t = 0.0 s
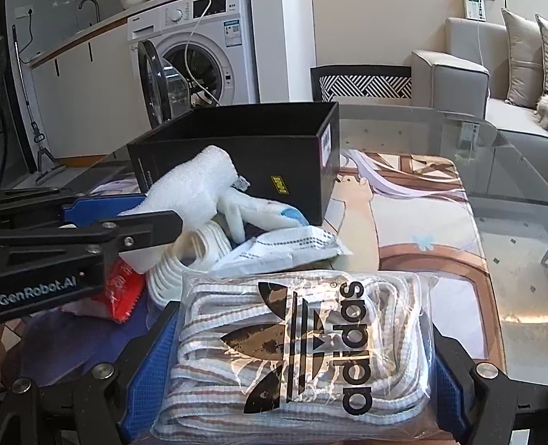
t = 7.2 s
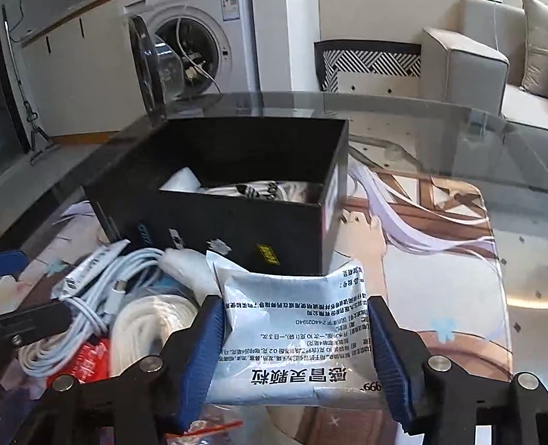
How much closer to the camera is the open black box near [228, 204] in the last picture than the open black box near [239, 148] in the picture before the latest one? 0.065 m
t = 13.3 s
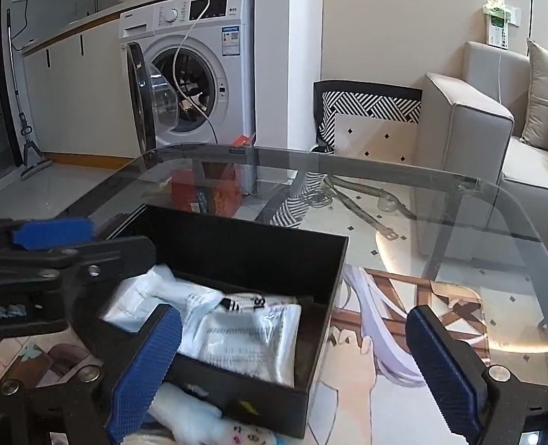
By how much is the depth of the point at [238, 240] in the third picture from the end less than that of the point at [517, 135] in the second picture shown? 0.150 m
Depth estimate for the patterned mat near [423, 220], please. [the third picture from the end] about 0.240 m
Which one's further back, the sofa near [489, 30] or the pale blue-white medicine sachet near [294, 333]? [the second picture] the sofa
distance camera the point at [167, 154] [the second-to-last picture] about 0.290 m
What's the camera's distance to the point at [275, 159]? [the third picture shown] about 0.550 m
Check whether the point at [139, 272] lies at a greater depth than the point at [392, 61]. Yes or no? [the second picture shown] no
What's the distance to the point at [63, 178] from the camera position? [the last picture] about 1.633 m
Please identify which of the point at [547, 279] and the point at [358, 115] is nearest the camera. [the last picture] the point at [547, 279]
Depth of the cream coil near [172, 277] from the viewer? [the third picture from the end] about 0.183 m
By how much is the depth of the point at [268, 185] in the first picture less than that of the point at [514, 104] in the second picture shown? 0.524 m
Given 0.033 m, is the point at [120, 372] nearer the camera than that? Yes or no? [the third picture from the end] no
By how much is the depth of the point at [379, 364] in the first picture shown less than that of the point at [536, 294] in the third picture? 0.161 m
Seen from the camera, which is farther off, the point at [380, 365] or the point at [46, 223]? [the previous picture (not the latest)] the point at [46, 223]
